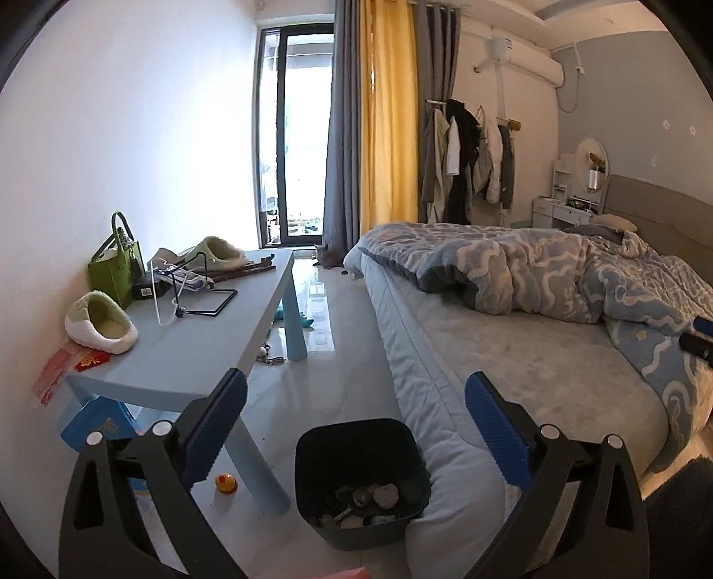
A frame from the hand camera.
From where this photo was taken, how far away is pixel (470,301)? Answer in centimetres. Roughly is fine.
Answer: 58 centimetres
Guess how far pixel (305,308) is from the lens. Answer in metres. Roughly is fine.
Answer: 1.53 metres
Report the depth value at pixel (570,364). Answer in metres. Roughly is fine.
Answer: 0.38 metres
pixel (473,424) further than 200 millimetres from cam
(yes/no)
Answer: yes
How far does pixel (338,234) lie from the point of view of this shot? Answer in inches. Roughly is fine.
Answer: 84 inches
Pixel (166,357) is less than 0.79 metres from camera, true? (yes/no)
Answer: yes
